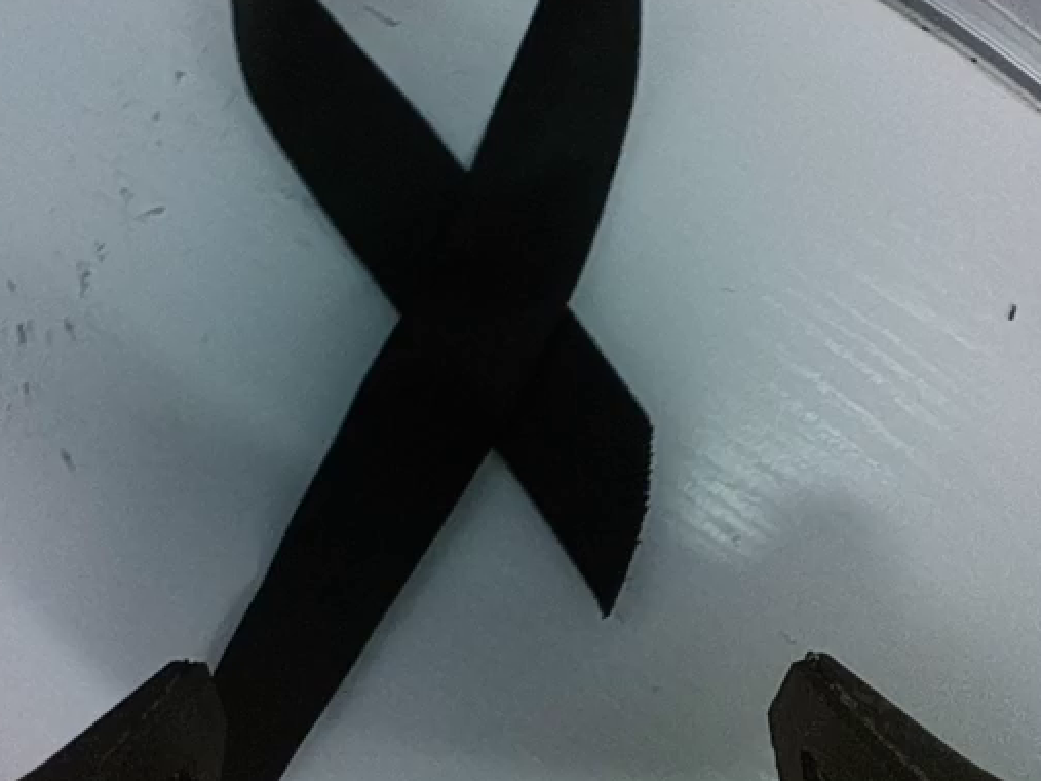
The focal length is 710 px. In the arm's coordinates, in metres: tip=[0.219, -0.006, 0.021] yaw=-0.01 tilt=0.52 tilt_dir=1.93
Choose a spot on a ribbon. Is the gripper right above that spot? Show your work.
Ribbon: pixel (477, 251)
Where the gripper would land: (541, 631)
Offset right in the picture ≈ -0.011 m
Offset up in the picture ≈ 0.069 m
Picture right, in the arm's axes = (cos(yaw), sin(yaw)) = (cos(-0.01), sin(-0.01)) = (1.000, -0.010)
Picture up, in the arm's axes = (-sin(yaw), cos(yaw)) = (0.010, 1.000)
Move = offset right * picture right + offset up * picture up = -0.011 * (1.000, -0.010) + 0.069 * (0.010, 1.000) = (-0.010, 0.069) m
Target = tip + move = (0.219, -0.006) + (-0.010, 0.069) = (0.209, 0.063) m
Distance to move = sqrt((-0.010)^2 + 0.069^2) = 0.070 m
Lined up (within 0.02 m)? 0.070 >= 0.02, so no
